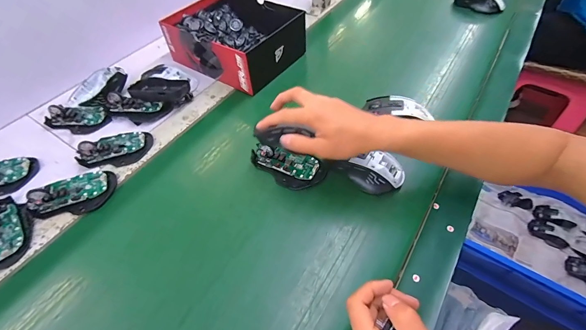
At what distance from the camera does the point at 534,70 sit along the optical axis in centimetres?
104.6

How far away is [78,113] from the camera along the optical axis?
1.774 feet

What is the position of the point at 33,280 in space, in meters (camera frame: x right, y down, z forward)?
(-0.324, 0.143, 0.362)

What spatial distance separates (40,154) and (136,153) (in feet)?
0.559

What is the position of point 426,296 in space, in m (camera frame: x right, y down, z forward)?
(0.154, 0.152, 0.345)

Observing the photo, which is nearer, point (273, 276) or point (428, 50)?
point (273, 276)

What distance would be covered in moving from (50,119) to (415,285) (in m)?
0.654

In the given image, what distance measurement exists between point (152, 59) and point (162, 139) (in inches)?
11.30

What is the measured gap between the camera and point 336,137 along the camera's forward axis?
0.349m

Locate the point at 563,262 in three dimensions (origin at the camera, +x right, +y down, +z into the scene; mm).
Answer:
(802, 290, 890)

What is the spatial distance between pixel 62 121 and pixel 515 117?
1.697 m

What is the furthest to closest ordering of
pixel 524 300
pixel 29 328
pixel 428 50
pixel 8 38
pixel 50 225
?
pixel 428 50, pixel 524 300, pixel 8 38, pixel 50 225, pixel 29 328

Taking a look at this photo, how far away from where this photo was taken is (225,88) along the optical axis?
0.592 meters

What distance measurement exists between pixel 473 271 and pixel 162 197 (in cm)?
94.4

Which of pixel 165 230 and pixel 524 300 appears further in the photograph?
pixel 524 300

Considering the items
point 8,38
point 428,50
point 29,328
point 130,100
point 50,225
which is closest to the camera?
point 29,328

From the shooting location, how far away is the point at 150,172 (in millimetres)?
464

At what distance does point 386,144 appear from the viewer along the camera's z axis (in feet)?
1.147

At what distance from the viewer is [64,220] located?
41.1 cm

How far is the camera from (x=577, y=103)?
3.572ft

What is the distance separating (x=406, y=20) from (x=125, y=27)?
93.1 centimetres

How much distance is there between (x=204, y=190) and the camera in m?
0.478

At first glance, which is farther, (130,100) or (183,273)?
(130,100)
